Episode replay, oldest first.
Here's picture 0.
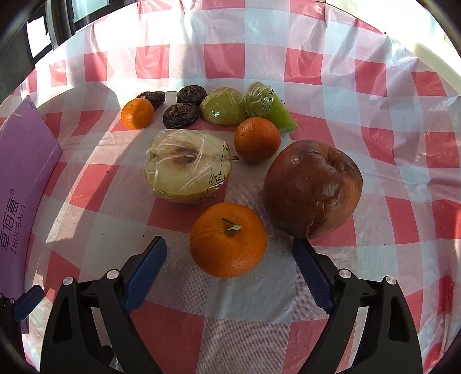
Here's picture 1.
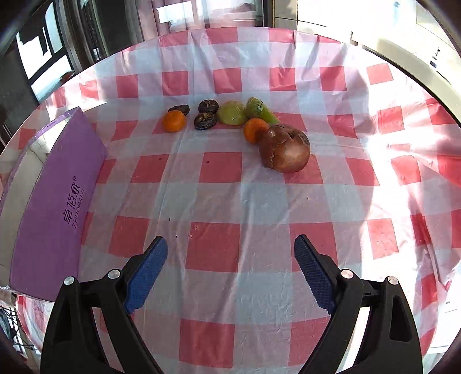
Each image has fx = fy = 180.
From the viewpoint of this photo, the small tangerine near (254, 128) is 23.8 cm away.
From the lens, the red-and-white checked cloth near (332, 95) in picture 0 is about 19.3 cm away.
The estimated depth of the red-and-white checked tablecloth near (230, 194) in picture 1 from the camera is 21.8 cm.
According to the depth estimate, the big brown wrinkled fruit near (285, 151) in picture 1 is 19.1 cm from the camera.
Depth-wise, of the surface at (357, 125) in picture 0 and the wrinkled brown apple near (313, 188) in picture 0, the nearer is the wrinkled brown apple near (313, 188) in picture 0.
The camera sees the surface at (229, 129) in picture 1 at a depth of 28.6 cm.
